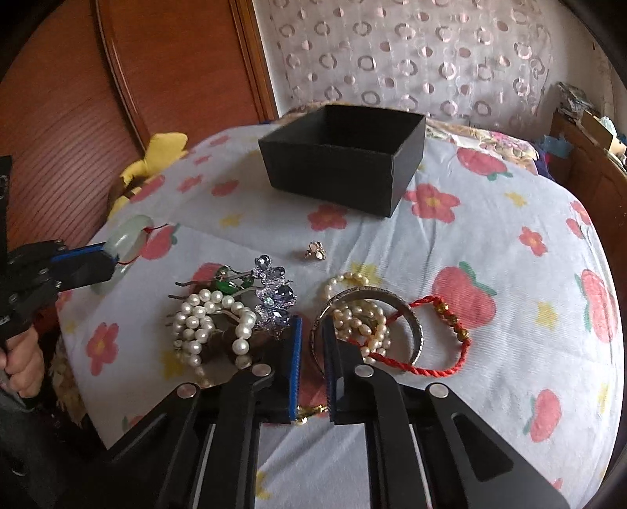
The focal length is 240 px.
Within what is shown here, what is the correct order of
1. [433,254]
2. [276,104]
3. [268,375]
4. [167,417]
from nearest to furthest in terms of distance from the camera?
[167,417]
[268,375]
[433,254]
[276,104]

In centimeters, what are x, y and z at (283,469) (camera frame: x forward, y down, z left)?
(8.9, 10.4, 1.5)

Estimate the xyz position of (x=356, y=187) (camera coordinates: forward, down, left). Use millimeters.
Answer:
(179, -60, -34)

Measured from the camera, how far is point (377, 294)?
0.133 meters

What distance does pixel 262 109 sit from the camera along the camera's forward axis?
114.5 centimetres

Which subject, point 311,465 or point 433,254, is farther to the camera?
point 433,254

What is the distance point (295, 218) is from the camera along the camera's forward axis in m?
0.205

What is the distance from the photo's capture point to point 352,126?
0.838 feet

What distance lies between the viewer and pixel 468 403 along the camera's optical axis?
3.68 inches

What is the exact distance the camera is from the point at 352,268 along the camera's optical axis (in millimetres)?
163

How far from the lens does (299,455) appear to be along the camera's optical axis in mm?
94

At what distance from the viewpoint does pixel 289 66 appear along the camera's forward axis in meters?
1.590

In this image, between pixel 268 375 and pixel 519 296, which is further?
pixel 519 296

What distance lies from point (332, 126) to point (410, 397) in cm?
29.6

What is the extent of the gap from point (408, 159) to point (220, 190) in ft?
0.674

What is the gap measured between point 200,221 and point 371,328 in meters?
0.196

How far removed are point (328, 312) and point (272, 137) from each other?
17.3 centimetres
